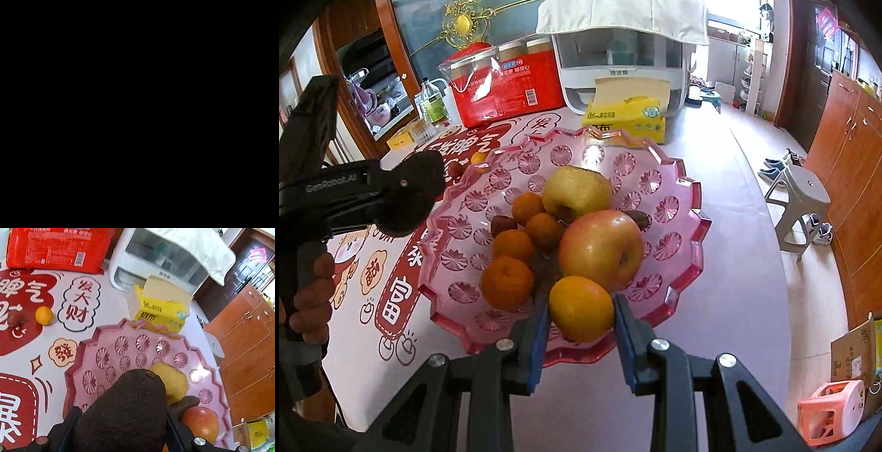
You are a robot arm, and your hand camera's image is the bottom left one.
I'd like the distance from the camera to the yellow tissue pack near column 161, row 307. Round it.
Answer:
36 centimeters.
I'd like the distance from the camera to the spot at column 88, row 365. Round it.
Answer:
18 centimeters.
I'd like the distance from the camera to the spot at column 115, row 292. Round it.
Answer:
43 centimeters.
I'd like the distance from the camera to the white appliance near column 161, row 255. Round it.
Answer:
37 centimeters.
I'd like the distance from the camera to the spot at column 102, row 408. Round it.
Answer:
8 centimeters.
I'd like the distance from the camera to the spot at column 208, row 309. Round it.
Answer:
276 centimeters.
